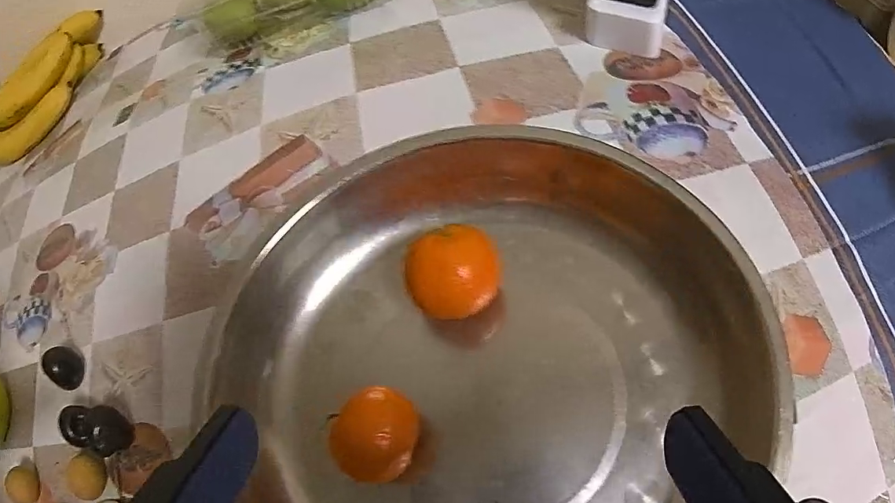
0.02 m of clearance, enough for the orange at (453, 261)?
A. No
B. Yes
A

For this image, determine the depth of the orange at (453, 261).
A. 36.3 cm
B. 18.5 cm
B

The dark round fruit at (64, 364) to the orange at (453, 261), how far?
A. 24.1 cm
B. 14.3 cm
A

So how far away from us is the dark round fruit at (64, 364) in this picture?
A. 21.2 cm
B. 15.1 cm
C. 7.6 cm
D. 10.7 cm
A

